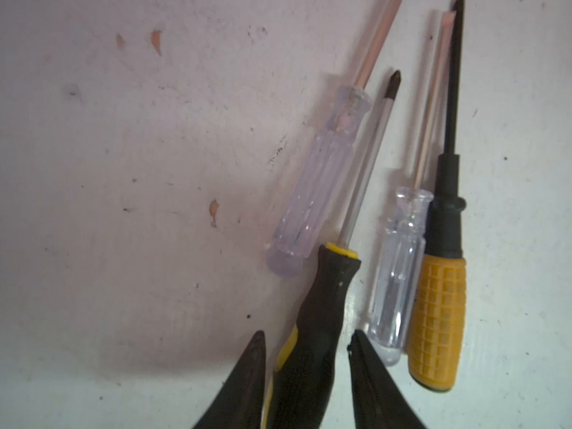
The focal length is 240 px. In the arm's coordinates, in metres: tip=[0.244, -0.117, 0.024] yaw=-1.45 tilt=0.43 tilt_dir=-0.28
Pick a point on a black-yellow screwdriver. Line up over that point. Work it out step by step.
Black-yellow screwdriver: at (326, 297)
Spot straight below the gripper: (303, 348)
Offset right in the picture: about 0.009 m
Offset up in the picture: about 0.017 m
Picture right, in the arm's axes = (cos(yaw), sin(yaw)) = (cos(-1.45), sin(-1.45)) = (0.121, -0.993)
Picture up, in the arm's axes = (-sin(yaw), cos(yaw)) = (0.993, 0.121)
Move = offset right * picture right + offset up * picture up = 0.009 * (0.121, -0.993) + 0.017 * (0.993, 0.121) = (0.018, -0.007) m
Goal = tip + move = (0.244, -0.117) + (0.018, -0.007) = (0.262, -0.124) m
Distance to move = sqrt(0.018^2 + (-0.007)^2) = 0.019 m
Already lined up (within 0.02 m)? 0.019 < 0.02, so yes
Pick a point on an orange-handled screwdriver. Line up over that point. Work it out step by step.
Orange-handled screwdriver: at (440, 315)
Spot straight below the gripper: (303, 348)
Offset right in the picture: about 0.058 m
Offset up in the picture: about 0.008 m
Picture right, in the arm's axes = (cos(yaw), sin(yaw)) = (cos(-1.45), sin(-1.45)) = (0.121, -0.993)
Picture up, in the arm's axes = (-sin(yaw), cos(yaw)) = (0.993, 0.121)
Move = offset right * picture right + offset up * picture up = 0.058 * (0.121, -0.993) + 0.008 * (0.993, 0.121) = (0.015, -0.057) m
Goal = tip + move = (0.244, -0.117) + (0.015, -0.057) = (0.259, -0.174) m
Distance to move = sqrt(0.015^2 + (-0.057)^2) = 0.059 m
Already lined up (within 0.02 m)? 0.059 >= 0.02, so no
